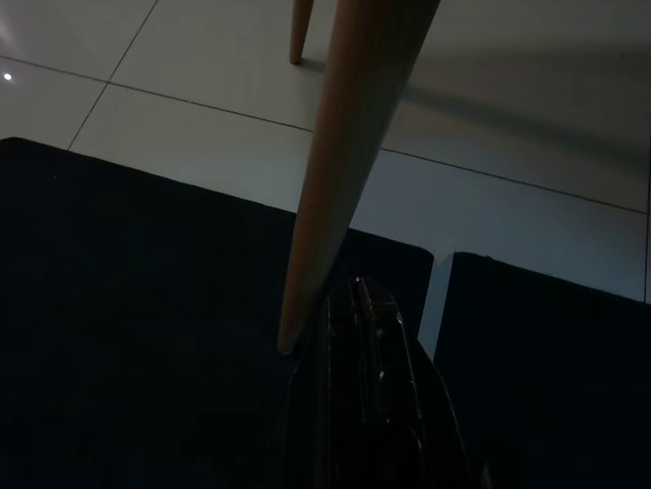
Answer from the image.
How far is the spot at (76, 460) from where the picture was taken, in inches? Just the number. 25.5
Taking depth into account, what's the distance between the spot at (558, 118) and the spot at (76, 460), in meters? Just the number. 1.080
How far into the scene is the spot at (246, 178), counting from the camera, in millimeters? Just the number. 824
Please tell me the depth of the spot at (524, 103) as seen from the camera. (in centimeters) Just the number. 86.1
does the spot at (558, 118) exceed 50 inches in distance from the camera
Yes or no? no
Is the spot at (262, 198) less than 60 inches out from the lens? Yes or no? yes
